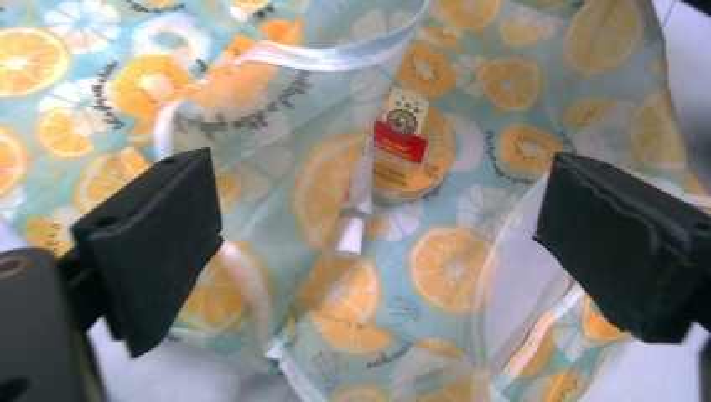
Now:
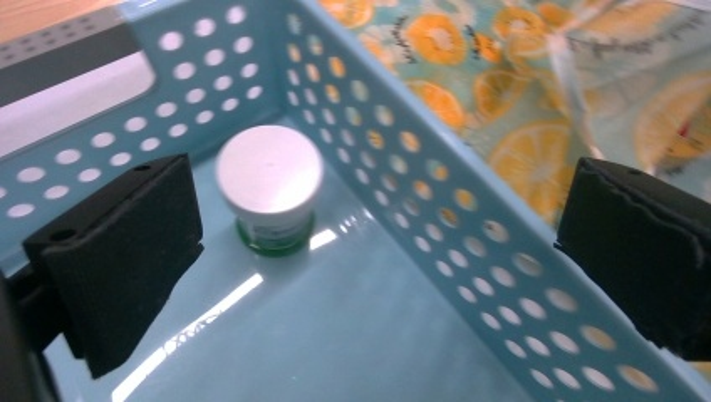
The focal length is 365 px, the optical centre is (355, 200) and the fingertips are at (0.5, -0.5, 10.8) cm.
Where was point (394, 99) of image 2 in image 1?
out of view
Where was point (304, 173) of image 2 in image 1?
out of view
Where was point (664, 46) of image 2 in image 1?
[279, 115]
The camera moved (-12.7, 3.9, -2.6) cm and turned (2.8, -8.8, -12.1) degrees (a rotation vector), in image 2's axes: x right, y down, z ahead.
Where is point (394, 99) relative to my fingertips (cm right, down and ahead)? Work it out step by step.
Match in image 1: out of view, so can't triangulate
Depth ~ 13.3 cm
Right of the camera = (x - centre x) * depth / focal length = (394 - 355) * 13.3 / 365 = 1.4 cm
Down from the camera = (y - centre y) * depth / focal length = (99 - 200) * 13.3 / 365 = -3.7 cm
Offset = (right, down, depth) - fingertips = (1.4, -3.7, 13.3) - (0.5, -0.5, 10.8) = (0.9, -3.2, 2.5) cm
Between the fingers? no
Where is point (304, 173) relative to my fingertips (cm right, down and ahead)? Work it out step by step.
Match in image 1: out of view, so can't triangulate
Depth ~ 14.0 cm
Right of the camera = (x - centre x) * depth / focal length = (304 - 355) * 14.0 / 365 = -2.0 cm
Down from the camera = (y - centre y) * depth / focal length = (173 - 200) * 14.0 / 365 = -1.0 cm
Offset = (right, down, depth) - fingertips = (-2.0, -1.0, 14.0) - (0.5, -0.5, 10.8) = (-2.5, -0.5, 3.2) cm
Between the fingers? no
